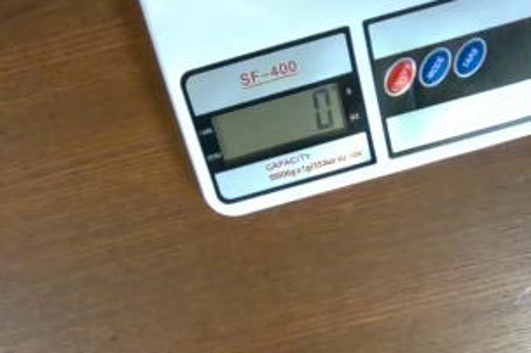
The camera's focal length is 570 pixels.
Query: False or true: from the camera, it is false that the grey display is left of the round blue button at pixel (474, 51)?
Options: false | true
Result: false
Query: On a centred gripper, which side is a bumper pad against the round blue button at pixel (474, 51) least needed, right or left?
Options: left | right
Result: left
